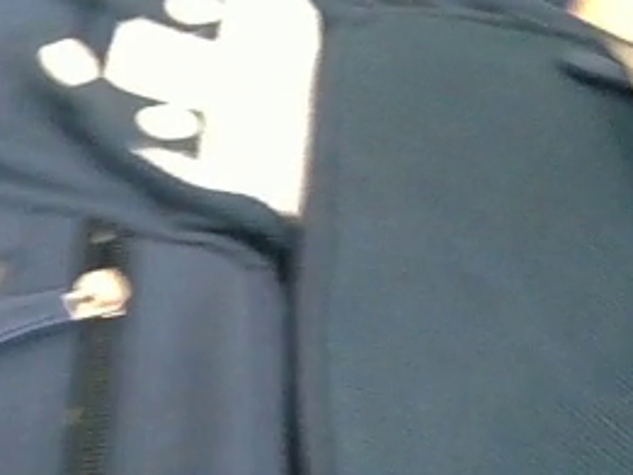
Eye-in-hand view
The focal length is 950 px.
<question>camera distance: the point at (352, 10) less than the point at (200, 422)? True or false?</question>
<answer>False.</answer>
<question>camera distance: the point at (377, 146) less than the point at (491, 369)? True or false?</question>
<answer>False.</answer>
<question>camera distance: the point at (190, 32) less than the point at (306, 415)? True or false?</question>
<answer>False.</answer>
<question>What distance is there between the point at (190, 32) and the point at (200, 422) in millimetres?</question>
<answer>138</answer>
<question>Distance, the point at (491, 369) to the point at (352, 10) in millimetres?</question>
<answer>152</answer>
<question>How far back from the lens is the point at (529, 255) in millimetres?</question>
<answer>251</answer>
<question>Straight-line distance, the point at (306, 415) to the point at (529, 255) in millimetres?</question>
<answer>82</answer>
